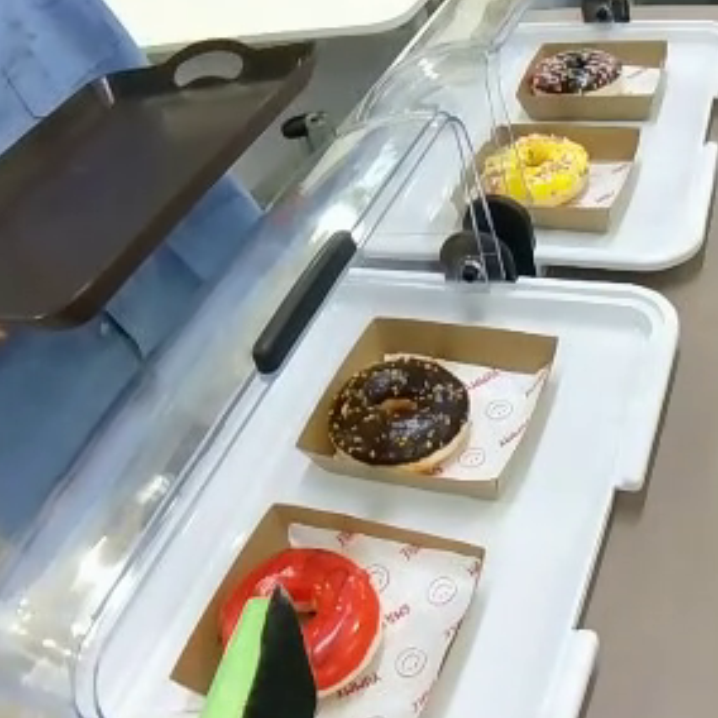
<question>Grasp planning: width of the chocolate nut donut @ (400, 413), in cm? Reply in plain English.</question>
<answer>Something like 8.9 centimeters.</answer>
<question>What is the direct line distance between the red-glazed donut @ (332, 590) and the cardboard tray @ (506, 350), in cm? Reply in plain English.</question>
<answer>21.9 centimeters</answer>
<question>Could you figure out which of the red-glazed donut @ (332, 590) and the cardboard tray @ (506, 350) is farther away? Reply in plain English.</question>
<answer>The cardboard tray is more distant.</answer>
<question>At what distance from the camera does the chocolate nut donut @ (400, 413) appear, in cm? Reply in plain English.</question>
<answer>Close to 58.9 centimeters.</answer>
